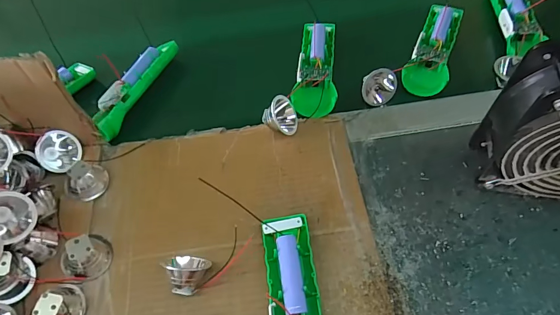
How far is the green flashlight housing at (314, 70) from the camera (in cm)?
45.0
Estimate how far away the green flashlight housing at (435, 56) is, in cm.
45.6
